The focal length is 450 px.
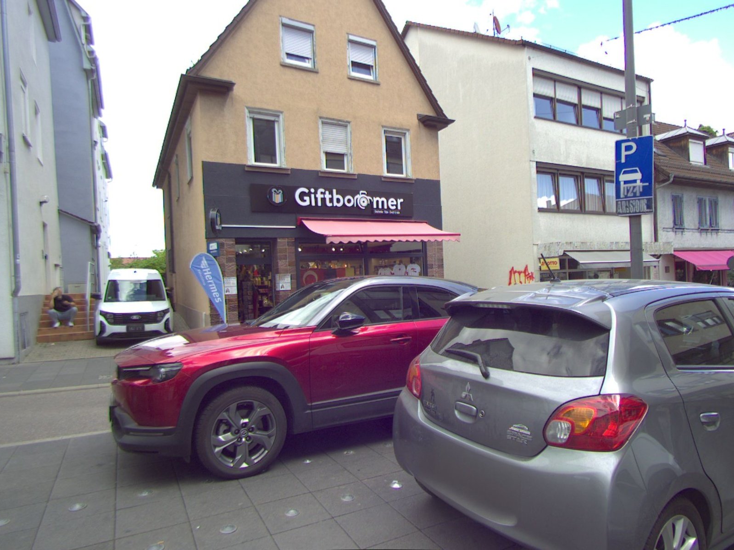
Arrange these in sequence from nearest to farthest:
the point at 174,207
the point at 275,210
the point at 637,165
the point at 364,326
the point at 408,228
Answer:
the point at 364,326 → the point at 637,165 → the point at 275,210 → the point at 408,228 → the point at 174,207

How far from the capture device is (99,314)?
11338 mm

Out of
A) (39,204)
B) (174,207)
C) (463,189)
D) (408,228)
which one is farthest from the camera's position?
(463,189)

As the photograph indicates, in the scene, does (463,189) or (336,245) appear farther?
(463,189)

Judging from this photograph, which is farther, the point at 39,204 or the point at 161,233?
the point at 161,233

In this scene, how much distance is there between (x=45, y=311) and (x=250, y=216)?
248 inches

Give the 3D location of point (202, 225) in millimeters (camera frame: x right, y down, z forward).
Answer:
(-4008, -1175, 11262)

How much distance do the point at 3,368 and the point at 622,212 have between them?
1066 cm

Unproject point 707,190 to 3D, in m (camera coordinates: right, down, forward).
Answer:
(17.89, -4.25, 23.02)

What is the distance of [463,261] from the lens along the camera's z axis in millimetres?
20319

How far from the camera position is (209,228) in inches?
445

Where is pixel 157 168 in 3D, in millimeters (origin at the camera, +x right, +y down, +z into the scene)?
(-8823, -4319, 19502)

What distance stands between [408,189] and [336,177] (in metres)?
2.49

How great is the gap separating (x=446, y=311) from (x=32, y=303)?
12.8 m

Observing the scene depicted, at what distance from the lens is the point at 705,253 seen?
21.5 metres

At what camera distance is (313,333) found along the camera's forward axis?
12.6 ft

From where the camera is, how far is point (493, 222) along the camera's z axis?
60.6 feet

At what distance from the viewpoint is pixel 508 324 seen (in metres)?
2.42

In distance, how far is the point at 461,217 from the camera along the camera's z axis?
20306mm

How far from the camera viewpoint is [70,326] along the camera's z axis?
12431 millimetres

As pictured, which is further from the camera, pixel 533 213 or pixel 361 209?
pixel 533 213

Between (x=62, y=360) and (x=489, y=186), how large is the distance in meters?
15.5

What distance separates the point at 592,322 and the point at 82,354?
10.8 m
